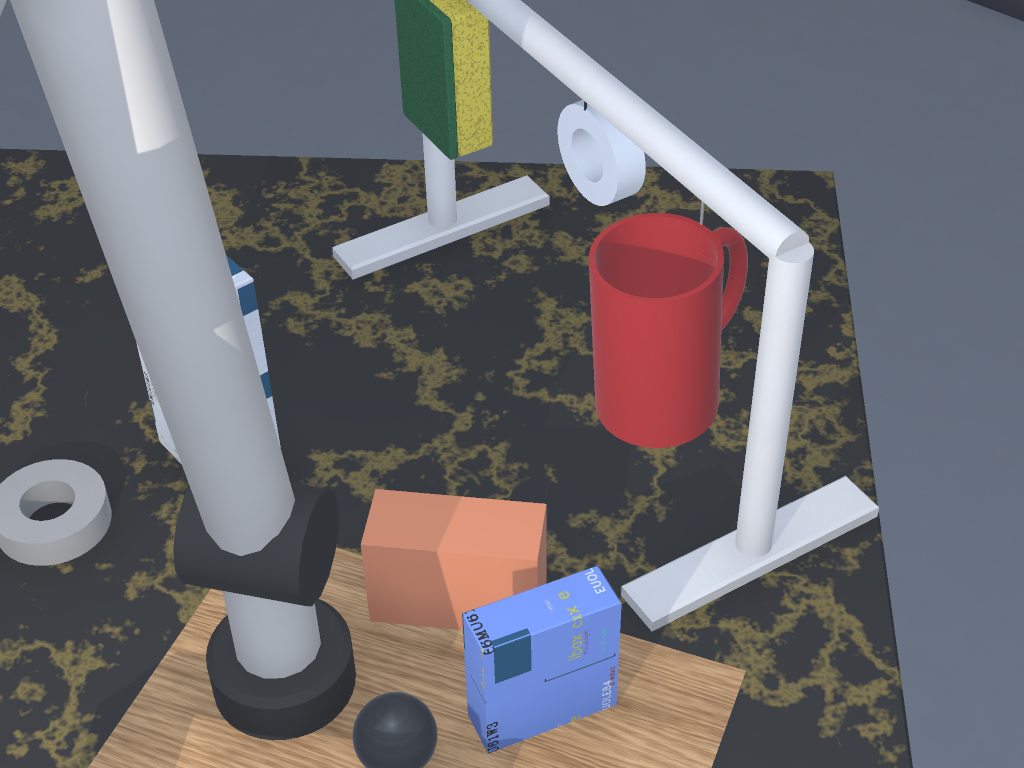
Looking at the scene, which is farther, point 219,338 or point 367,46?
point 367,46

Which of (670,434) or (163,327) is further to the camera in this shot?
(670,434)

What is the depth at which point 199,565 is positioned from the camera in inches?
29.61

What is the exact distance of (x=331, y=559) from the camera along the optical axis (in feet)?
2.592

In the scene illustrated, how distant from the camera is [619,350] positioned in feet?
2.693

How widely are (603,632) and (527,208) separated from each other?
43.8 cm

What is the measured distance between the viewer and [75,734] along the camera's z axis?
0.832 m

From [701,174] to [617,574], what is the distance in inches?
9.53

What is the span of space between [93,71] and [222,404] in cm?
18.0

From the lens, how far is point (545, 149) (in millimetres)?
2728

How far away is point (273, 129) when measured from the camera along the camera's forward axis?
2786 mm

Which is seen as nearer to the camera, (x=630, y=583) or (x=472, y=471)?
(x=630, y=583)

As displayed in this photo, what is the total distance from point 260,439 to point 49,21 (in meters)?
0.238

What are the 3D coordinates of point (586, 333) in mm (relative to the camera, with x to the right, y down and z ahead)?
(49, -33, 1059)

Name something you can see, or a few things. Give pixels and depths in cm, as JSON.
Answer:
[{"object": "sponge", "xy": [446, 73], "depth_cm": 96.2}]

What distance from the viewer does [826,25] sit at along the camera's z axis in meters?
3.012

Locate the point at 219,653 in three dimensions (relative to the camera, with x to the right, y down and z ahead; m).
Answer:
(-0.151, 0.139, 0.825)

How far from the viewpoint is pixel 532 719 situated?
0.815 metres
